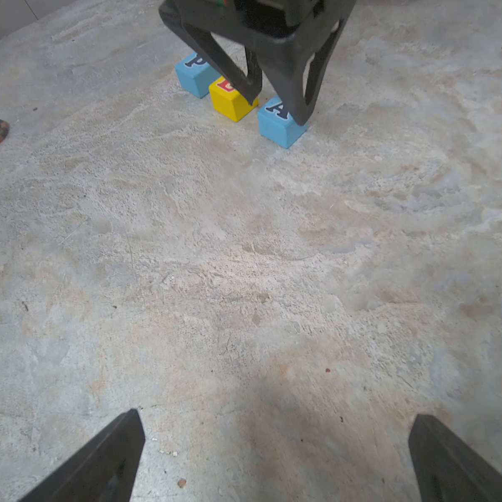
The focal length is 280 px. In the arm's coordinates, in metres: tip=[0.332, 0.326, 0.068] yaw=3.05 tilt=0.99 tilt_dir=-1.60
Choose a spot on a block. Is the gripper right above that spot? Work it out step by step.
Block: pixel (229, 103)
Going straight down, the gripper lands at: (284, 431)
Error right in the picture ≈ -0.043 m
Error up in the picture ≈ 0.223 m
Picture right, in the arm's axes = (cos(yaw), sin(yaw)) = (cos(3.05), sin(3.05)) = (-0.996, 0.091)
Picture up, in the arm's axes = (-sin(yaw), cos(yaw)) = (-0.091, -0.996)
Move = error right * picture right + error up * picture up = -0.043 * (-0.996, 0.091) + 0.223 * (-0.091, -0.996) = (0.023, -0.226) m
New position = tip + move = (0.332, 0.326) + (0.023, -0.226) = (0.355, 0.100) m
Length of the move = sqrt(0.023^2 + (-0.226)^2) = 0.227 m
Lined up (within 0.02 m)? 0.227 >= 0.02, so no
